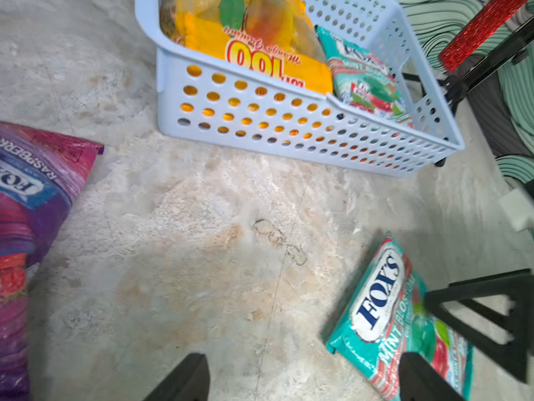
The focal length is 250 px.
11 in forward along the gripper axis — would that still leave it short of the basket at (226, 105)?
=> No
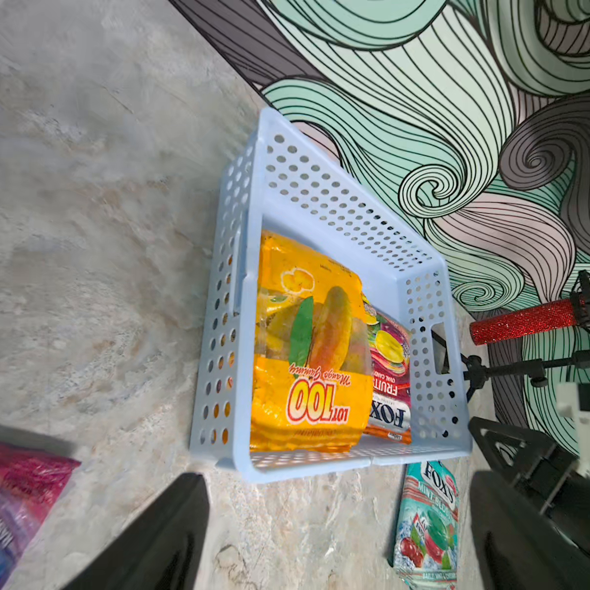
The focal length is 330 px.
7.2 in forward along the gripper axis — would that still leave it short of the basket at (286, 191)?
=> Yes
